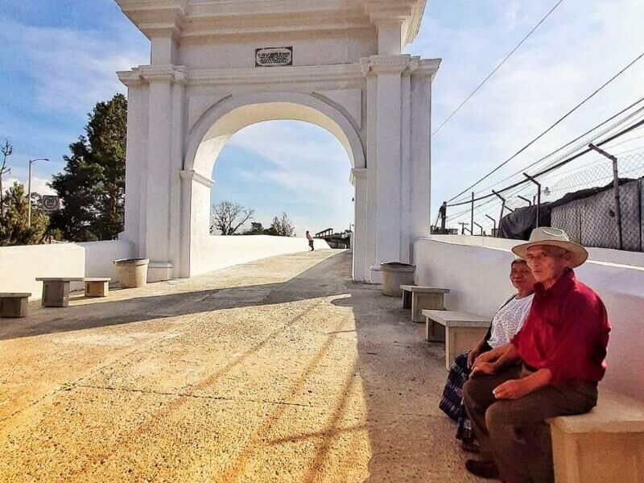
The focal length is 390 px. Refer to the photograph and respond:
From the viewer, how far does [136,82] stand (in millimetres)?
8312

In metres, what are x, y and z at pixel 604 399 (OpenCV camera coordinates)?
(1.12, 0.63, 1.54)

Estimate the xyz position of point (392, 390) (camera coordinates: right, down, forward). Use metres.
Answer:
(0.47, 1.00, 2.58)

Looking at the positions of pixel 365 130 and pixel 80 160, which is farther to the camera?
pixel 80 160

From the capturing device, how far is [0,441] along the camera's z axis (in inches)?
74.2

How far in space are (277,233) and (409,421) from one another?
33.6 meters

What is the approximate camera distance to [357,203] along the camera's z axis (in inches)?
314

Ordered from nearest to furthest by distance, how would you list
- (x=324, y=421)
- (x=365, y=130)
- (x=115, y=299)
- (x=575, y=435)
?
(x=575, y=435) → (x=324, y=421) → (x=115, y=299) → (x=365, y=130)

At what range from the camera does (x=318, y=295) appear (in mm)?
6316

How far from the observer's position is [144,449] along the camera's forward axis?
1833 mm

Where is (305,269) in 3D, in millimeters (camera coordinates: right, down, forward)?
(-466, 783, 10906)

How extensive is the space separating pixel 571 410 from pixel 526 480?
332 mm

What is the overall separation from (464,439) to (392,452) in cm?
38

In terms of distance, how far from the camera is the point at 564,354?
4.62 feet

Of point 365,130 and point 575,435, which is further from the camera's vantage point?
point 365,130

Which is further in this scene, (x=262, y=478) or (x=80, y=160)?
(x=80, y=160)

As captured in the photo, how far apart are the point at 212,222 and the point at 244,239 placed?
72.4ft

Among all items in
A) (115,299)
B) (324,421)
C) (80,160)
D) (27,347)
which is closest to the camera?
(324,421)

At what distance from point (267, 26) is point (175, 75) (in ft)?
7.19

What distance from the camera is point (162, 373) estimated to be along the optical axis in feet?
9.20

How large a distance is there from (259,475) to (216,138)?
8417 mm

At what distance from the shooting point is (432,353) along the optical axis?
11.0ft

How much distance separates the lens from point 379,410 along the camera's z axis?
2291 mm
